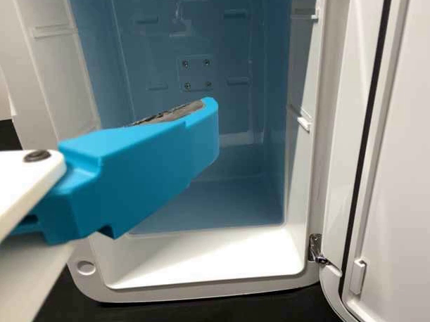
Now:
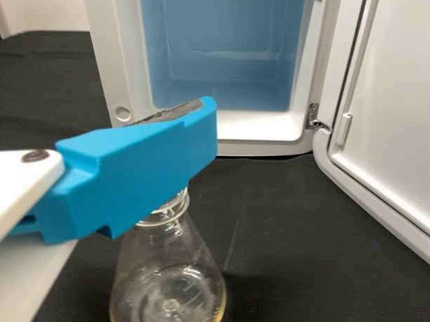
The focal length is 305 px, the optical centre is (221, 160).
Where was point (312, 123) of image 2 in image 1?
[315, 258]
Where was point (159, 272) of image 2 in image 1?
out of view
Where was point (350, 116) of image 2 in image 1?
[364, 264]
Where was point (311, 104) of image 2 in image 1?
[311, 233]
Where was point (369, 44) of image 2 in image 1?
[376, 190]
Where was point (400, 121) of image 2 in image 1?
out of view
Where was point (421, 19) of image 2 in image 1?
out of view
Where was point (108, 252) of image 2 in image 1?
out of view
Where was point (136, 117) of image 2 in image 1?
[102, 268]
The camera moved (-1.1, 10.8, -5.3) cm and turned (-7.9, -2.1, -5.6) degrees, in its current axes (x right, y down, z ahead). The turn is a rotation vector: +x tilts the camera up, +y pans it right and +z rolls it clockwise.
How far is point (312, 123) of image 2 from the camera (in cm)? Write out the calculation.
In image 1: (315, 258)
Lens distortion: small
Without the rotation = (315, 258) rotated by (7.9, 2.1, 5.6) degrees = (316, 223)
Parallax in y = 223 - 123 = 100 px
Pixels from centre = 223 - 160 = 63 px
Depth = (focal length · move down - pixels from centre · move ahead) / parallax = (305 · 10.8 - 63 · (-5.3)) / 100 = (3294 - (-333.9)) / 100 = 3627.9 / 100 = 36.3 cm
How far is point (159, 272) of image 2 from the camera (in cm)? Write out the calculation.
In image 1: out of view, so can't triangulate
Depth ≈ 17.8 cm
